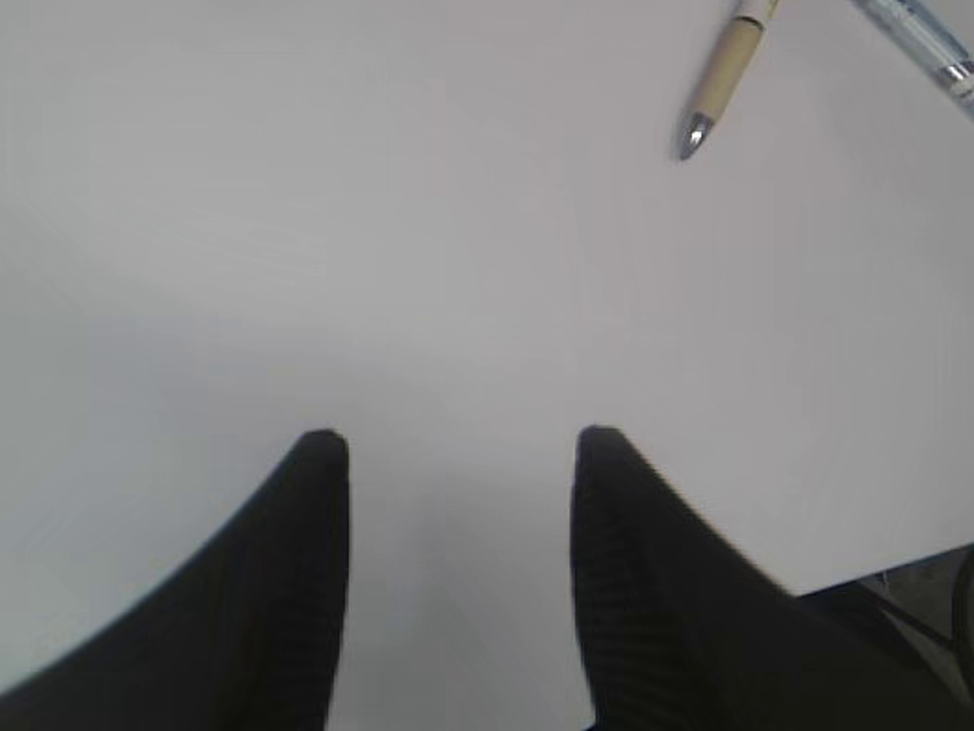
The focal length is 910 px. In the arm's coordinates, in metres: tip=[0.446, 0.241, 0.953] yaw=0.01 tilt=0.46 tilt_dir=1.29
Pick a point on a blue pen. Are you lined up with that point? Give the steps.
Blue pen: pixel (950, 67)
Where the gripper would land: (375, 389)
Error right in the picture: about 0.213 m
Error up in the picture: about 0.119 m
Picture right, in the arm's axes = (cos(yaw), sin(yaw)) = (cos(0.01), sin(0.01)) = (1.000, 0.010)
Picture up, in the arm's axes = (-sin(yaw), cos(yaw)) = (-0.010, 1.000)
Move = error right * picture right + error up * picture up = 0.213 * (1.000, 0.010) + 0.119 * (-0.010, 1.000) = (0.212, 0.121) m
Goal = tip + move = (0.446, 0.241) + (0.212, 0.121) = (0.658, 0.362) m
Length of the move = sqrt(0.212^2 + 0.121^2) = 0.244 m
Lined up (within 0.02 m)? 0.244 >= 0.02, so no
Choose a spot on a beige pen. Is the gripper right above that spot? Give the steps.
Beige pen: pixel (763, 0)
Where the gripper would land: (375, 389)
Error right in the picture: about 0.138 m
Error up in the picture: about 0.139 m
Picture right, in the arm's axes = (cos(yaw), sin(yaw)) = (cos(0.01), sin(0.01)) = (1.000, 0.010)
Picture up, in the arm's axes = (-sin(yaw), cos(yaw)) = (-0.010, 1.000)
Move = error right * picture right + error up * picture up = 0.138 * (1.000, 0.010) + 0.139 * (-0.010, 1.000) = (0.137, 0.140) m
Goal = tip + move = (0.446, 0.241) + (0.137, 0.140) = (0.583, 0.381) m
Length of the move = sqrt(0.137^2 + 0.140^2) = 0.196 m
Lined up (within 0.02 m)? 0.196 >= 0.02, so no
